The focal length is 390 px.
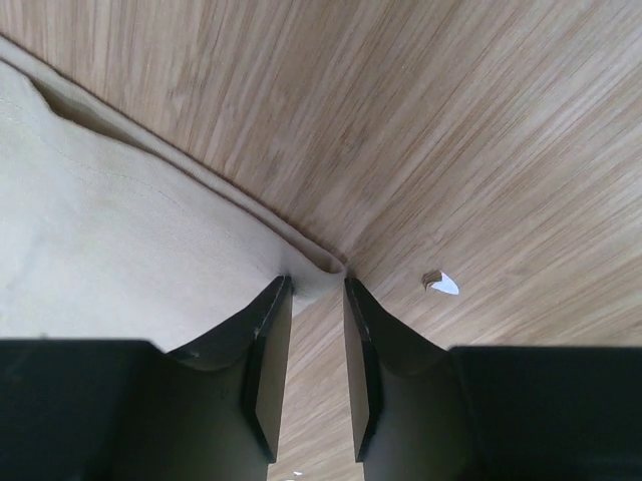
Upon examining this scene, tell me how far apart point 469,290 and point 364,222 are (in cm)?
4.5

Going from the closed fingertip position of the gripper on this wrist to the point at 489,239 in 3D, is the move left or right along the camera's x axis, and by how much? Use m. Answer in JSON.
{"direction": "right", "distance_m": 0.055}

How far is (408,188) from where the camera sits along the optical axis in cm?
11.8

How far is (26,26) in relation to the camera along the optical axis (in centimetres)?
11.6

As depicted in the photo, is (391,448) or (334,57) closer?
(391,448)

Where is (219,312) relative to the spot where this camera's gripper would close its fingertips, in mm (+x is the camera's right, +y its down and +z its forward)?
(-46, 16, 38)

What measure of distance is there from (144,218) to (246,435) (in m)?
0.11

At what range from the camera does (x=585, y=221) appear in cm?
11.1

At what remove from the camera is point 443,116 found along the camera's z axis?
102mm

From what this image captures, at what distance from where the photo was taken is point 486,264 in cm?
12.9

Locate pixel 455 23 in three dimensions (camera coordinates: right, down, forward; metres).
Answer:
(0.030, -0.049, 0.088)

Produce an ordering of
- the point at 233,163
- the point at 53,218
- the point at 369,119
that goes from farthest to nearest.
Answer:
the point at 53,218, the point at 233,163, the point at 369,119

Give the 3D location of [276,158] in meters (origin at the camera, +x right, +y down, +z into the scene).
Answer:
(-0.014, -0.026, 0.123)

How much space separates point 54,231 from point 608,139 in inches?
8.39

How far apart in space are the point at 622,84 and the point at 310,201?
0.09m

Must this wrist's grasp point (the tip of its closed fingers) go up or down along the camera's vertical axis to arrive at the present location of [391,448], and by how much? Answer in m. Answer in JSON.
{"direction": "down", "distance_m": 0.017}

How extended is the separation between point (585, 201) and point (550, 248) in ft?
0.06

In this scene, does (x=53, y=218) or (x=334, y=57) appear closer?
(x=334, y=57)

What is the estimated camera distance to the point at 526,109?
0.10 metres

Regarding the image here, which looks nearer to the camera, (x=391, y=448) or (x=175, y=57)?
(x=391, y=448)

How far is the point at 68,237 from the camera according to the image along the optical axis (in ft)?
0.59

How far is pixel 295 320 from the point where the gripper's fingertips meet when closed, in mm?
33

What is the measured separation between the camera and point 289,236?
0.466ft

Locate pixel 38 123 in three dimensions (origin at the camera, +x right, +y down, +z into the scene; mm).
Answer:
(-100, -41, 137)

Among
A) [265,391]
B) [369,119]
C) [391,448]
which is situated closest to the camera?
[391,448]

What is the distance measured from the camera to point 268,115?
0.375 ft

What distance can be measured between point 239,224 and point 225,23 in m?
0.07
